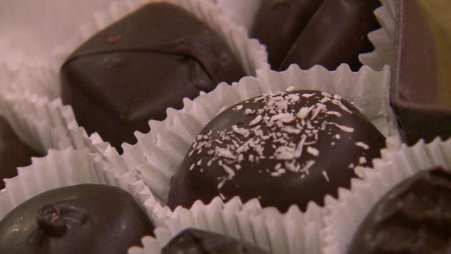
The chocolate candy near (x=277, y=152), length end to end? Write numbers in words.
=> Three centimetres.
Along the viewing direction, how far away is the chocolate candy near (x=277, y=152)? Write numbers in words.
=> Twelve centimetres.
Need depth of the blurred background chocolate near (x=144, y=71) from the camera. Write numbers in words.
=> Fifteen centimetres.
